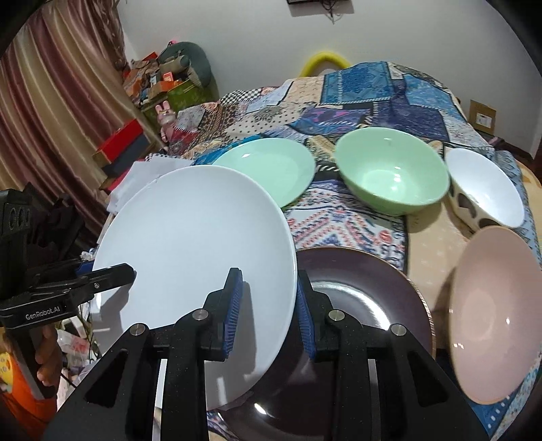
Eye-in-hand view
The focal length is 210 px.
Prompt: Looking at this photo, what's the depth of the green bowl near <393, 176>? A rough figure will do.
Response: 24 centimeters

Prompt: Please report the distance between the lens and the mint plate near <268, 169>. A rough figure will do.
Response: 33 centimeters

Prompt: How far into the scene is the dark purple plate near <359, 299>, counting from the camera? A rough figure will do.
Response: 16 centimeters

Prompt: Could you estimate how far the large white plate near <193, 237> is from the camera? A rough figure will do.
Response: 15 centimeters

